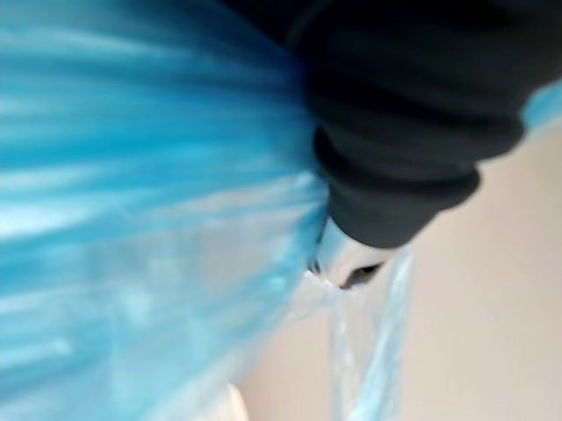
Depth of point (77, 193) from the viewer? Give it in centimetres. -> ~7 cm
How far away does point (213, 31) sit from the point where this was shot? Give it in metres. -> ~0.06 m
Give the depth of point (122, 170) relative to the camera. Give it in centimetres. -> ~7 cm
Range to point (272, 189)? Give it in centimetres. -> ~10 cm
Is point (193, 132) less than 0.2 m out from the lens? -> Yes
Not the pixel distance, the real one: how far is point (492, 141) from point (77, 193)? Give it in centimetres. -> ~10 cm
